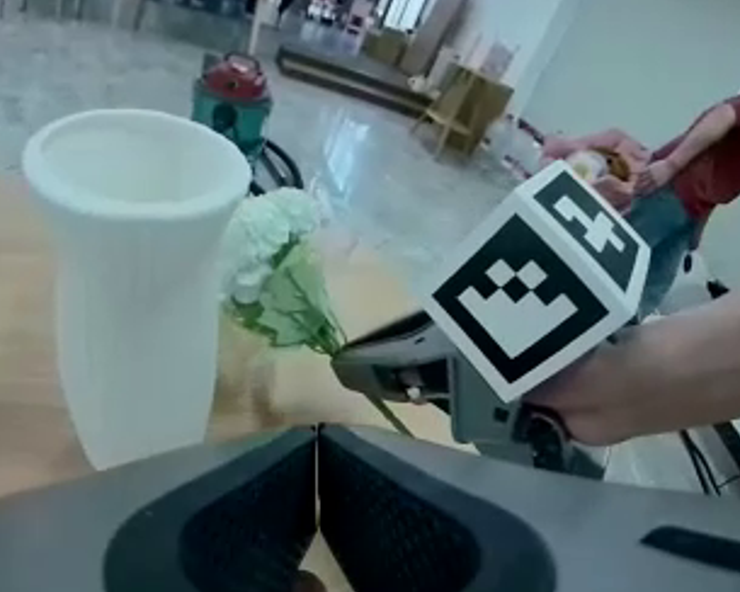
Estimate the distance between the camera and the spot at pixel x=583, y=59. 8.4 ft
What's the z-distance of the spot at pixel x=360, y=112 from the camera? 9.3 ft
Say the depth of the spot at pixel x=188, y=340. 0.5 ft
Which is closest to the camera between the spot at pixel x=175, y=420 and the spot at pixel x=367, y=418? the spot at pixel x=175, y=420
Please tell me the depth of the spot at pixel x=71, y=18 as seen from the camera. 7.0 ft
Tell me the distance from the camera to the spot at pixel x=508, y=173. 9.4 ft
